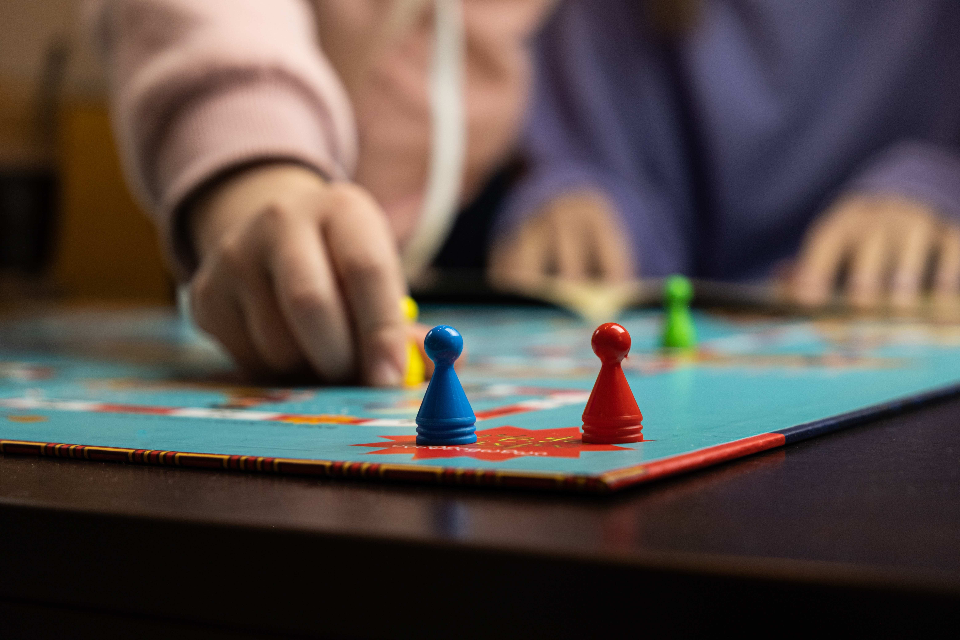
* **estimated depth of the yellow game piece @ 412,346:** 16.8 inches
* **which nearer the glossy plastic game piece @ 612,393 vs the ribbed cuff @ 233,147:** The glossy plastic game piece
* **the green game piece @ 678,314 z distance from camera:** 21.0 inches
* **straight-line distance the green game piece @ 678,314 to the glossy plastic game piece @ 612,393:** 9.1 inches
* **camera range to the blue game piece @ 445,393:** 12.1 inches
